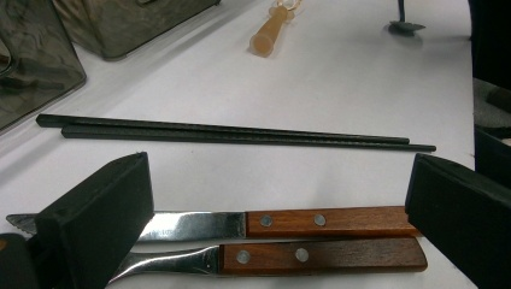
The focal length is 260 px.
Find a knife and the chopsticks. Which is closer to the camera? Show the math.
Knife: pixel (271, 222), depth ≈ 12.6 cm
Chopsticks: pixel (234, 134), depth ≈ 16.7 cm
Comparison: 12.6 < 16.7
Closer: knife
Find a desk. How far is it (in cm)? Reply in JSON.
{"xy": [338, 78], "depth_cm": 22.3}
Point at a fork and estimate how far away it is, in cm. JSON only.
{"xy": [271, 255], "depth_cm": 11.6}
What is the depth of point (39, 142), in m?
0.149
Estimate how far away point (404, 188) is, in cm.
16.0
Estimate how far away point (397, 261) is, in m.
0.119
